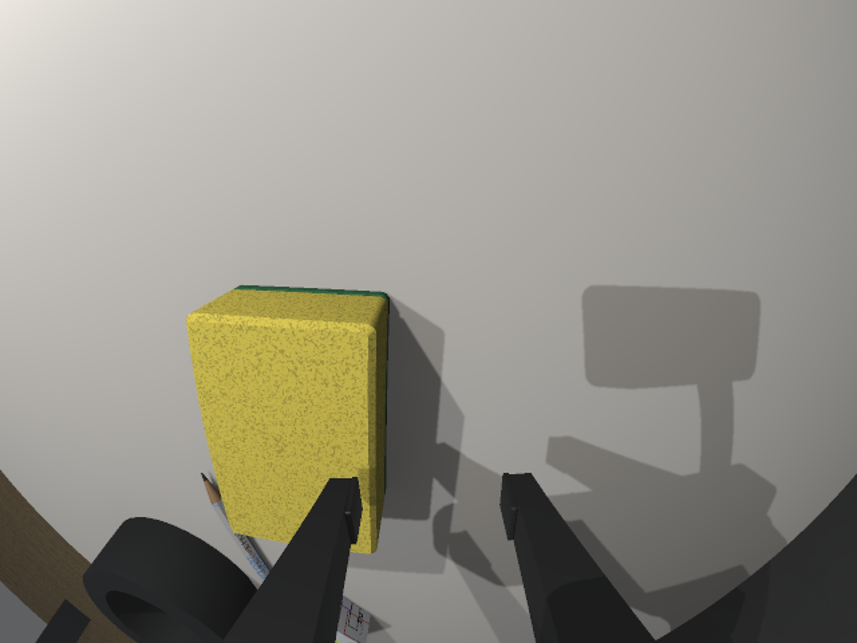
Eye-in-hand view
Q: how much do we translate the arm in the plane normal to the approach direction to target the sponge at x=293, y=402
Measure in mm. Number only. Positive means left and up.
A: 40, 24
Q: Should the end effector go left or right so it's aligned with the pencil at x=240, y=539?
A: left
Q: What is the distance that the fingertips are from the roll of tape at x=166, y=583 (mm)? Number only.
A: 167
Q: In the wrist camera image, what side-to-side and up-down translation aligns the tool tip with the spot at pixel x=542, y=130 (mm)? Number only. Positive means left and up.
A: -39, 106
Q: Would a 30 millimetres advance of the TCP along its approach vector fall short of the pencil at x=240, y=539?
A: Yes
